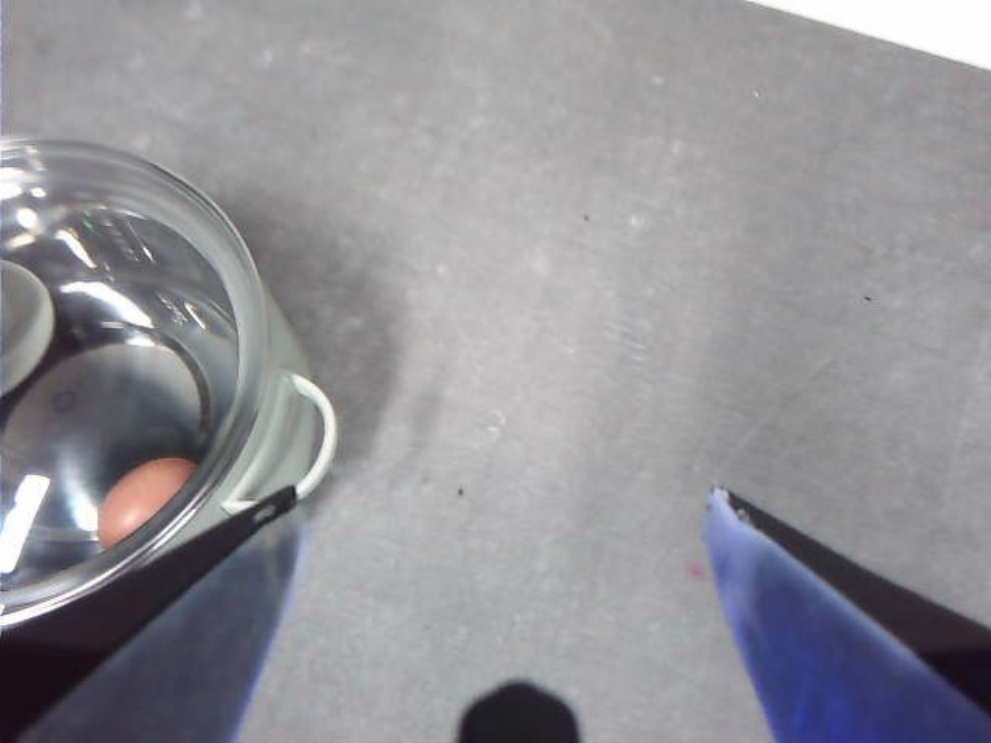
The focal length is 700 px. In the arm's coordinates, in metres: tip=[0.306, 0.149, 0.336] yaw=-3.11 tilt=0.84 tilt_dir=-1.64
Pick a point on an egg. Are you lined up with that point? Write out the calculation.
Egg: at (146, 488)
Spot straight below the gripper: (444, 648)
Error right in the picture ~ -0.162 m
Error up in the picture ~ 0.070 m
Picture right, in the arm's axes = (cos(yaw), sin(yaw)) = (cos(-3.11), sin(-3.11)) = (-1.000, -0.032)
Picture up, in the arm's axes = (-sin(yaw), cos(yaw)) = (0.032, -1.000)
Move = error right * picture right + error up * picture up = -0.162 * (-1.000, -0.032) + 0.070 * (0.032, -1.000) = (0.164, -0.065) m
Goal = tip + move = (0.306, 0.149) + (0.164, -0.065) = (0.470, 0.084) m
Distance to move = sqrt(0.164**2 + (-0.065)**2) = 0.176 m
Lined up (within 0.02 m)? 0.176 >= 0.02, so no
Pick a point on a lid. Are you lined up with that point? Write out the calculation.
Lid: at (132, 316)
Spot straight below the gripper: (444, 648)
Error right in the picture ~ -0.206 m
Error up in the picture ~ 0.189 m
Picture right, in the arm's axes = (cos(yaw), sin(yaw)) = (cos(-3.11), sin(-3.11)) = (-1.000, -0.032)
Picture up, in the arm's axes = (-sin(yaw), cos(yaw)) = (0.032, -1.000)
Move = error right * picture right + error up * picture up = -0.206 * (-1.000, -0.032) + 0.189 * (0.032, -1.000) = (0.212, -0.182) m
Goal = tip + move = (0.306, 0.149) + (0.212, -0.182) = (0.518, -0.033) m
Distance to move = sqrt(0.212**2 + (-0.182)**2) = 0.279 m
Lined up (within 0.02 m)? 0.279 >= 0.02, so no
